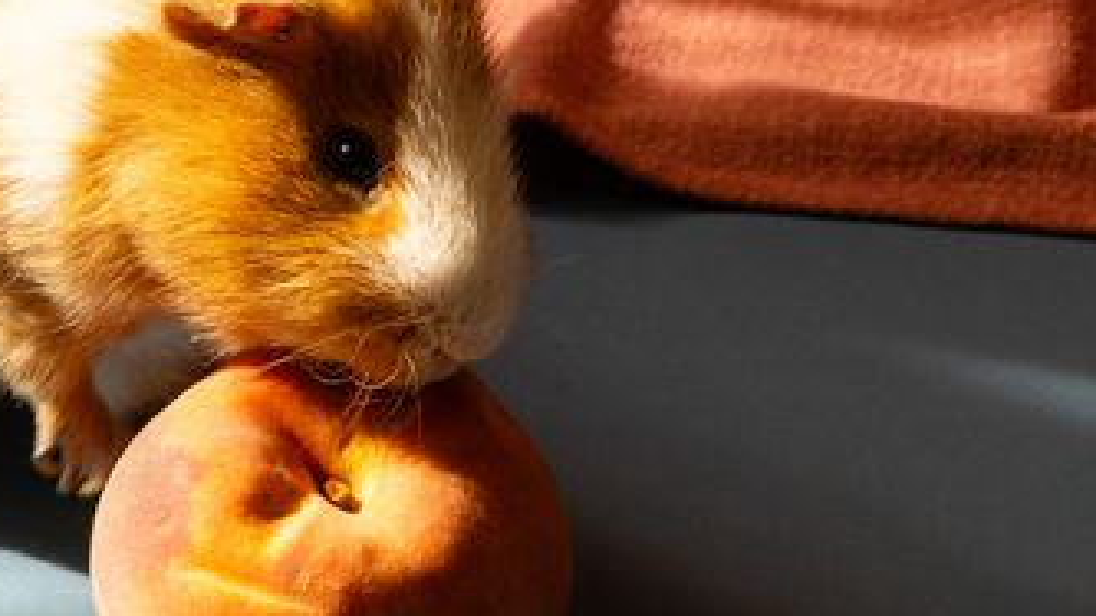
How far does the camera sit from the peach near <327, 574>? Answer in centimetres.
57.8 cm.

